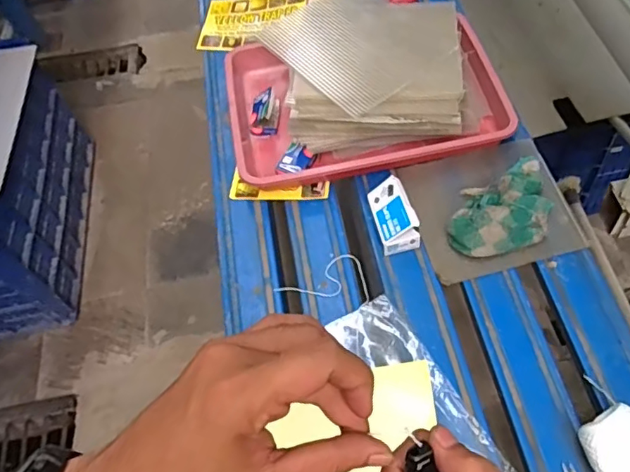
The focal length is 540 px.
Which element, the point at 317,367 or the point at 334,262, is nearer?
the point at 317,367

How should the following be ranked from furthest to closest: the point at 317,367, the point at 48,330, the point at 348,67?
the point at 48,330, the point at 348,67, the point at 317,367

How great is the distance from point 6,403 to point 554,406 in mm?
1569

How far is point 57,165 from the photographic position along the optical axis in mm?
1782

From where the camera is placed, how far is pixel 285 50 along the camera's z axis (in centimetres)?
85.2

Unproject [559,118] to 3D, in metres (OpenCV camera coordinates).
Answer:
(0.606, -0.290, 1.258)

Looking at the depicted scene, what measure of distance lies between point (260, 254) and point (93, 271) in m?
1.213

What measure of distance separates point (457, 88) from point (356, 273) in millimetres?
302

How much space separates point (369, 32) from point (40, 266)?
1187 millimetres

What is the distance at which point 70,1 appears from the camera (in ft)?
8.286

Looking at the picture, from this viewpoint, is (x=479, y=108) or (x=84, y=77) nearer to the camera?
(x=479, y=108)

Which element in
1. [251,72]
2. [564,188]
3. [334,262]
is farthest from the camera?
[564,188]

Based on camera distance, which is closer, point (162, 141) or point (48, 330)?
point (48, 330)

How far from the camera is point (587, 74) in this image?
136.4 cm

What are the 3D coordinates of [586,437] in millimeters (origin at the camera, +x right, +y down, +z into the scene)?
(283, 210, 520)

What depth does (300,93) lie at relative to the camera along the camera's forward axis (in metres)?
0.793

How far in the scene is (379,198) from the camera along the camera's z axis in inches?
28.60

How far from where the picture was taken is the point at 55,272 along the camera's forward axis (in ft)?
5.450

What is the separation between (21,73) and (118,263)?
1.956ft

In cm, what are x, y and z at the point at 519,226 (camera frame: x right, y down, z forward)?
(27.0, -1.2, 67.2)

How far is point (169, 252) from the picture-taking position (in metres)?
1.815

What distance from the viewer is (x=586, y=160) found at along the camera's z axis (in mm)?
1433

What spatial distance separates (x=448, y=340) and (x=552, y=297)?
151mm
